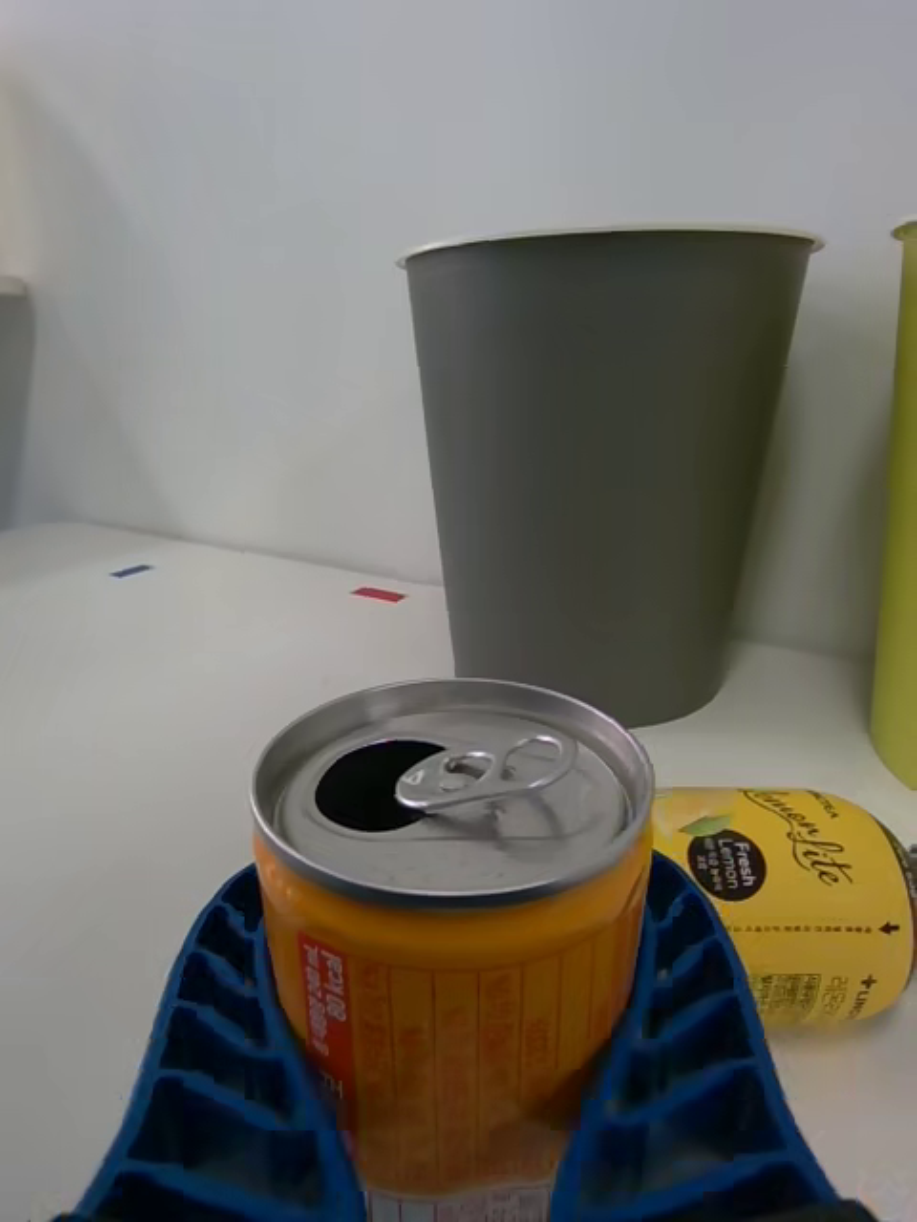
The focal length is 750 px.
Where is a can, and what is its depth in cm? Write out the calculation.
Location: (816, 909)
Opposite edges: (785, 789), (785, 1024)
Span in the image = 1024 - 789 = 235 px
True span ~ 6.2 cm
Depth = focal length * true span / span in the image = 750 * 6.2 / 235 = 19.8 cm
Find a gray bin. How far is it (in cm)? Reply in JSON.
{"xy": [597, 451], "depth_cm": 33.6}
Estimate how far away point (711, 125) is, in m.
0.412
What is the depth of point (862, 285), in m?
0.402
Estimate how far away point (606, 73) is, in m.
0.432
